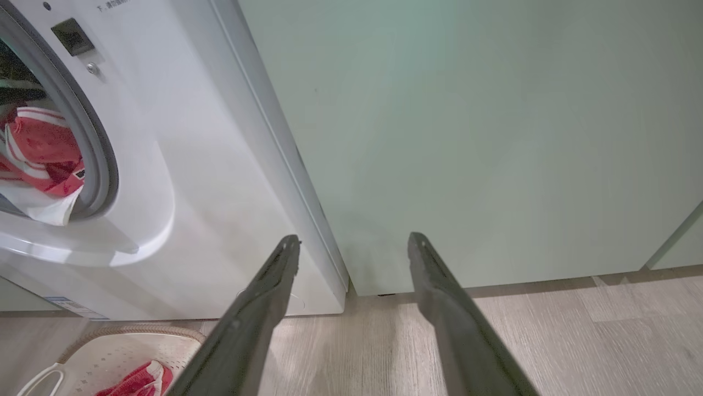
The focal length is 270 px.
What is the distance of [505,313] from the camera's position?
441mm

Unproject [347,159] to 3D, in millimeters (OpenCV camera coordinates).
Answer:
(-4, -36, 233)

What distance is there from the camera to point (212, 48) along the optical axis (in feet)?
0.59

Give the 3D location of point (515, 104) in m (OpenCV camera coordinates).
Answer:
(0.122, -0.071, 0.195)

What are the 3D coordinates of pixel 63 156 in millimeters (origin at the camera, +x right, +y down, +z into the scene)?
(-318, -49, 275)

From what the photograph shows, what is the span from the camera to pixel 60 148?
27.1 centimetres

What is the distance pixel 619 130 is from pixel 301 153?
0.26 m

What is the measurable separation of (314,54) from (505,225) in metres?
0.26

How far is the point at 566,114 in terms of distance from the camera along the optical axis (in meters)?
0.20

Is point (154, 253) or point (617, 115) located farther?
point (154, 253)

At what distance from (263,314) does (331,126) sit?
0.17 metres

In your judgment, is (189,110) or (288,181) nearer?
(189,110)

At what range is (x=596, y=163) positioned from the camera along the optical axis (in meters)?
0.23

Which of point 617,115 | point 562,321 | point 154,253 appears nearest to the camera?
point 617,115

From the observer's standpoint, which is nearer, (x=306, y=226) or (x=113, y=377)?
(x=306, y=226)

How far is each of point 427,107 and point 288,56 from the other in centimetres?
10.5

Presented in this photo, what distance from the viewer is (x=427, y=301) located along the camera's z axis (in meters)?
0.08

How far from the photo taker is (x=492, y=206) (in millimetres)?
272

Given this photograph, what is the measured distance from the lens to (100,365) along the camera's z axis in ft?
1.37

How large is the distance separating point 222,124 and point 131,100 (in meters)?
0.09

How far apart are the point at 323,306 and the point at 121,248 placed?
0.31 meters

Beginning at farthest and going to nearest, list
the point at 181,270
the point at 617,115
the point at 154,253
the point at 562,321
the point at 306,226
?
the point at 562,321 > the point at 181,270 > the point at 154,253 > the point at 306,226 > the point at 617,115

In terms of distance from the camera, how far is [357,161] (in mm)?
236
